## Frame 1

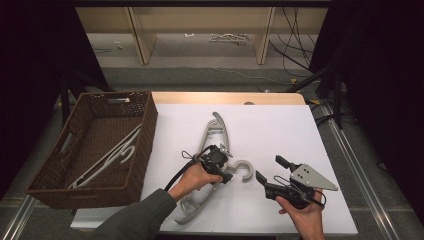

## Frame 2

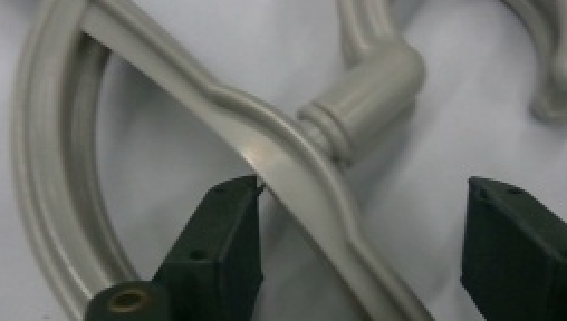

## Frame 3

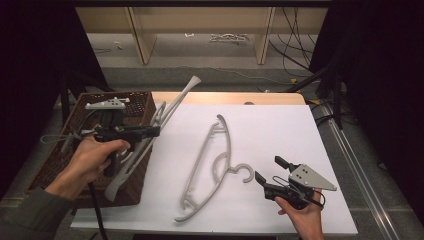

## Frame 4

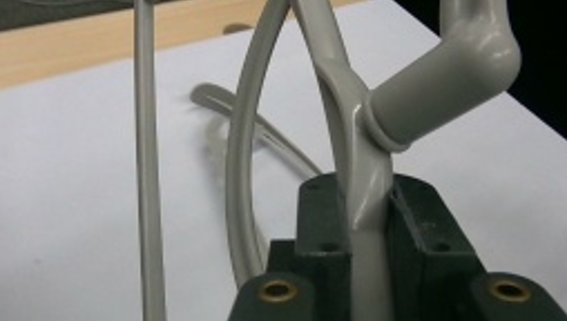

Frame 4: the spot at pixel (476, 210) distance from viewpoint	46 cm
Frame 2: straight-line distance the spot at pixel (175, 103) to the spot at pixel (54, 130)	3 cm
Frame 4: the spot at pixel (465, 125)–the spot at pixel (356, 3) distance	26 cm
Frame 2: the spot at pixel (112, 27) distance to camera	11 cm
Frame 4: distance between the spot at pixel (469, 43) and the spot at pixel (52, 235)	33 cm
